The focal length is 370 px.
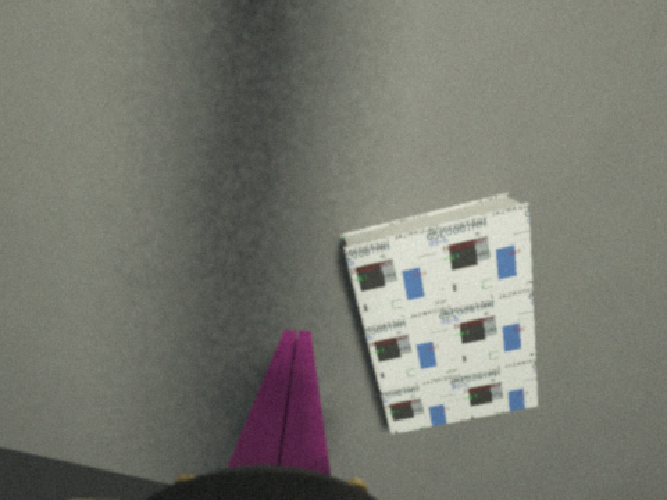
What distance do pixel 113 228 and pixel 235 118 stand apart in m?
0.122

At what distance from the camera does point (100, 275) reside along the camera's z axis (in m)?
0.275

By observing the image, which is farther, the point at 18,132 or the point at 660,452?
the point at 660,452

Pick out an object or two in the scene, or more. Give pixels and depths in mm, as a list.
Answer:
- book (449, 311): 271 mm

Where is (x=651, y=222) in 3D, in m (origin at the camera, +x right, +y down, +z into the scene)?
(0.229, -0.020, 0.281)

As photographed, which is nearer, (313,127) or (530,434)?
(313,127)

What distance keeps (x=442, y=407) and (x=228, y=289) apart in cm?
19.7

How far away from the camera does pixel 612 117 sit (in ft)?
0.823

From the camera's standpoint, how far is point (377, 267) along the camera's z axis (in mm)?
254

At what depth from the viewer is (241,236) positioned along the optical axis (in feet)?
0.882

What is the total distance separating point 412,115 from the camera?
0.243m

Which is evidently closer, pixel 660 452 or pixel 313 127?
pixel 313 127

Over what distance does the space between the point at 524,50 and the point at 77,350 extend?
397 mm

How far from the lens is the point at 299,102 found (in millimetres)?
236

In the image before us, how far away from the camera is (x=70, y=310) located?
11.22 inches

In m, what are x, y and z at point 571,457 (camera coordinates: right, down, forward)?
(0.231, 0.202, 0.375)

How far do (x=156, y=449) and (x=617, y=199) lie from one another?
44.3 cm

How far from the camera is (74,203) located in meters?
0.252
